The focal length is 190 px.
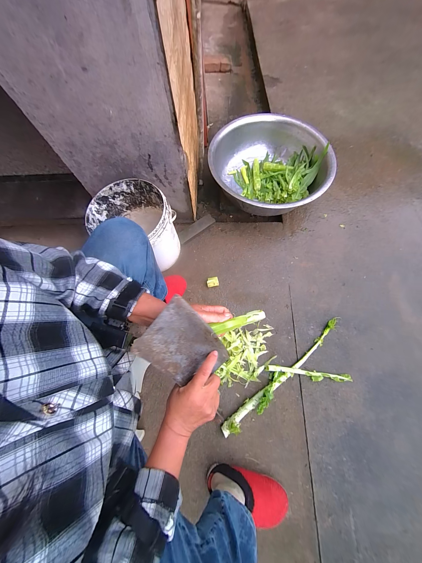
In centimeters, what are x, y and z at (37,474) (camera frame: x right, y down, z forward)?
(-15.0, 16.7, 16.7)

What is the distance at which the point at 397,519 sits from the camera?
558 mm

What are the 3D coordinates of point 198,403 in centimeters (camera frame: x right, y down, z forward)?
(-2.1, 19.7, 31.4)

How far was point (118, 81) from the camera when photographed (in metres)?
0.45

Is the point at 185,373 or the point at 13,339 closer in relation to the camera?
the point at 13,339

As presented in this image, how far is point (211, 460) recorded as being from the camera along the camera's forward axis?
2.016 ft

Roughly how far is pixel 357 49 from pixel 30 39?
205.8cm

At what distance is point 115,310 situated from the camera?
1.095 ft

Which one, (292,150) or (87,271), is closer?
(87,271)

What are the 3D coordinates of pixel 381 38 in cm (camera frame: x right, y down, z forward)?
(123.3, -175.3, 139.7)

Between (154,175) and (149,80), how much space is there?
0.873ft

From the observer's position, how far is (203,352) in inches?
13.63

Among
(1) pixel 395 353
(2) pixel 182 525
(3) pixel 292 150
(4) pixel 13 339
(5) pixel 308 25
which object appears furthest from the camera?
(5) pixel 308 25

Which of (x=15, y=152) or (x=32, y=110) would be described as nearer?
(x=32, y=110)

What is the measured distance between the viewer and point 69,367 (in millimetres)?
228

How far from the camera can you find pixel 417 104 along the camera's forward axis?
1161 mm

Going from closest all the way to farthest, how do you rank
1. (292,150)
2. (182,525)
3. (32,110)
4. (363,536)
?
(182,525) → (32,110) → (363,536) → (292,150)

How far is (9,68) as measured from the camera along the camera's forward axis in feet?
1.38

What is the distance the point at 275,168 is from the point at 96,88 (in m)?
0.80

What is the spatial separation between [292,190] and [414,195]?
62.5cm

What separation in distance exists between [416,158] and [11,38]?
1.62 metres

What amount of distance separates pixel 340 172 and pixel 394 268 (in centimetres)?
55.7

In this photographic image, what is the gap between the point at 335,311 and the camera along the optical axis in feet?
2.55
